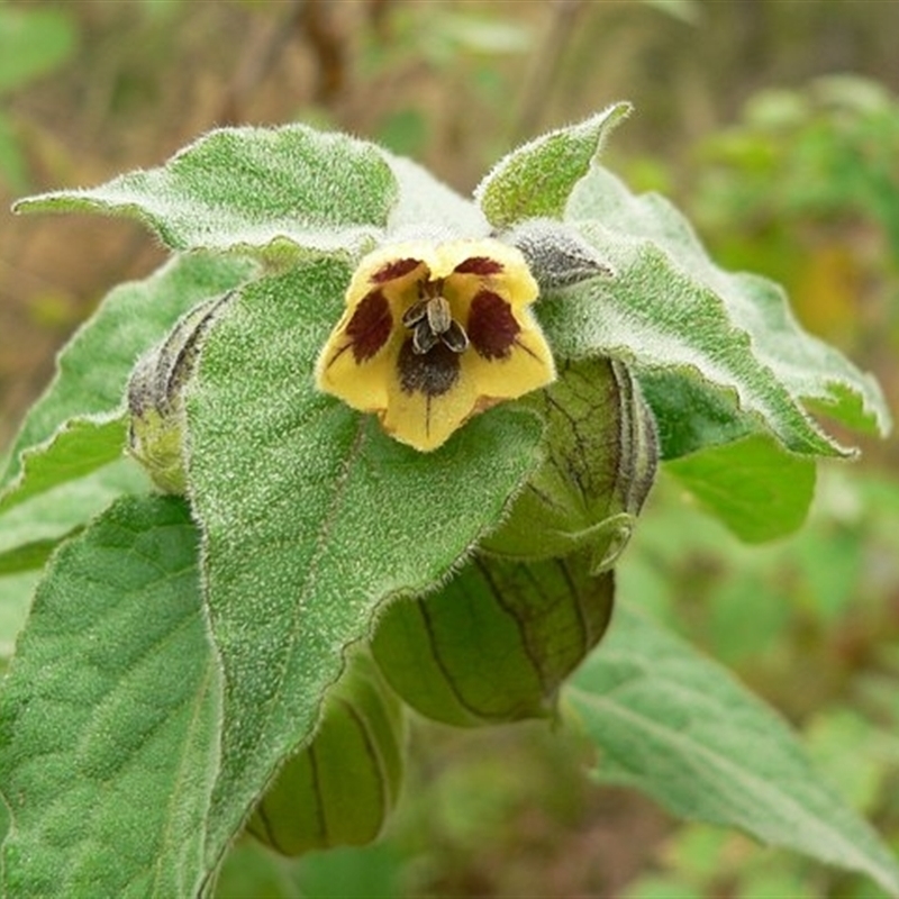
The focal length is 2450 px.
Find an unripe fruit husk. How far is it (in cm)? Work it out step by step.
Position in the image: (493, 638)
Edges: (388, 679), (613, 593)
Size in the image = √((613 − 388)² + (679 − 593)²) = 241 px
Physical size ≈ 1.9 cm
Depth = focal length × physical size / size in the image = 2450 × 1.9 / 241 = 19.3 cm
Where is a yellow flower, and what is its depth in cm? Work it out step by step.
Position in the image: (435, 336)
Edges: (320, 388), (536, 291)
Size in the image = √((536 − 320)² + (388 − 291)²) = 237 px
Physical size ≈ 1.7 cm
Depth = focal length × physical size / size in the image = 2450 × 1.7 / 237 = 17.6 cm
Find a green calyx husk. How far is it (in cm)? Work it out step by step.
Position in the image: (584, 469)
Edges: (553, 556), (620, 363)
Size in the image = √((620 − 553)² + (556 − 363)²) = 204 px
Physical size ≈ 1.5 cm
Depth = focal length × physical size / size in the image = 2450 × 1.5 / 204 = 18.0 cm
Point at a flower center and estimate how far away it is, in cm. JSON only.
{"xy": [434, 320], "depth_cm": 17.5}
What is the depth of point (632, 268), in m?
0.176
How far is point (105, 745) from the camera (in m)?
0.181
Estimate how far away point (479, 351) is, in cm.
17.3
